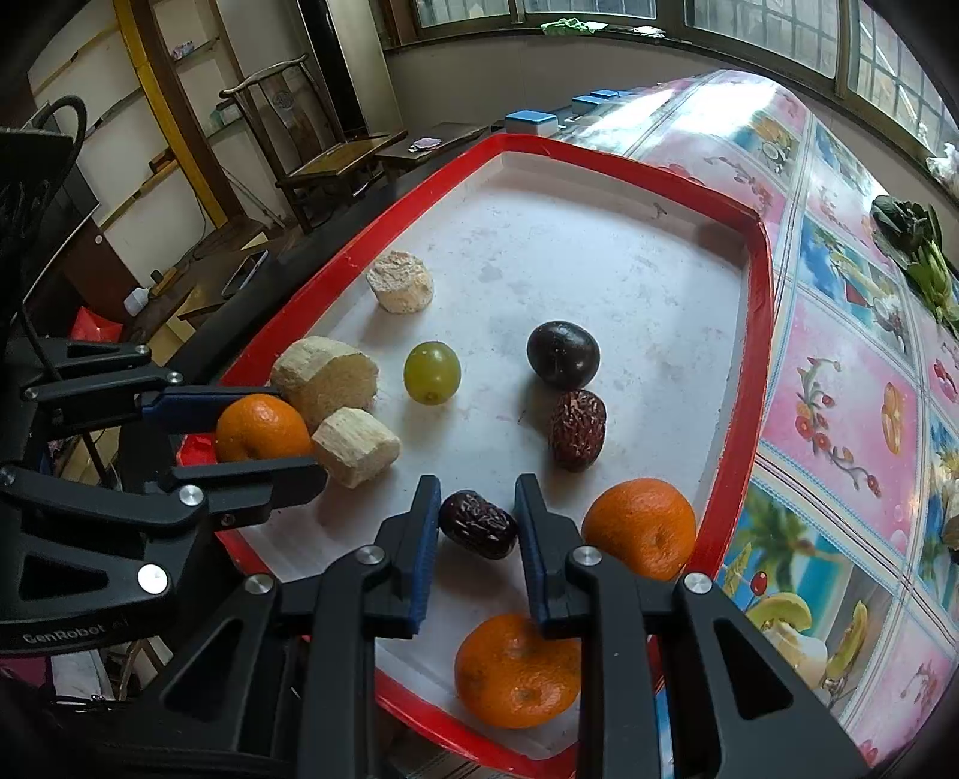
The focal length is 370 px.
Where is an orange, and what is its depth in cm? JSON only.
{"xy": [261, 429], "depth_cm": 10.4}
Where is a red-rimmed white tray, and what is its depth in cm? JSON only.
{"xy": [759, 336], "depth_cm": 12.8}
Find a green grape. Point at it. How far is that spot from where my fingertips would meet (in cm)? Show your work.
Where the fingertips would meet: at (478, 496), depth ≈ 12.9 cm
Green grape: at (432, 373), depth ≈ 14.0 cm
Ahead = object depth - fingertip depth = 14.0 - 12.9 = 1.1 cm
Right of the fingertips ≈ -1.8 cm
Down from the fingertips ≈ -4.5 cm
Straight-line distance = sqrt(ahead^2 + right^2 + down^2) = sqrt(1.1^2 + (-1.8)^2 + (-4.5)^2) = 5.0 cm
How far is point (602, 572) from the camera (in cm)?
7.1
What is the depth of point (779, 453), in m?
0.120
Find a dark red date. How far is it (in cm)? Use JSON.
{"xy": [478, 523], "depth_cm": 10.9}
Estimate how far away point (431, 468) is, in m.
0.140
